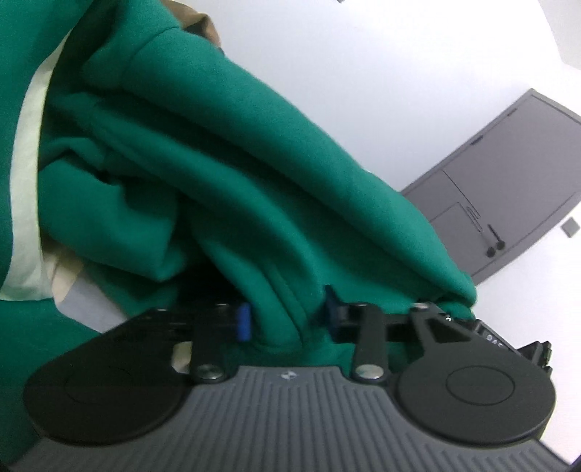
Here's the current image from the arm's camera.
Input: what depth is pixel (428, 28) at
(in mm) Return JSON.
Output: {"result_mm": 1065}
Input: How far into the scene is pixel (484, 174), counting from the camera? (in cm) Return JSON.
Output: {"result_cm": 142.6}
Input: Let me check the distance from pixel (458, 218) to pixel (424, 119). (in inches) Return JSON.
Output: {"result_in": 26.4}
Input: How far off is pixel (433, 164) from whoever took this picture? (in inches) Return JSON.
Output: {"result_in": 69.8}
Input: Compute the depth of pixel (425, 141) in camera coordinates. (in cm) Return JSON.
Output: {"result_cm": 163.2}
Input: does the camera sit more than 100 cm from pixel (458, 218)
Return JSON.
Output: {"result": true}
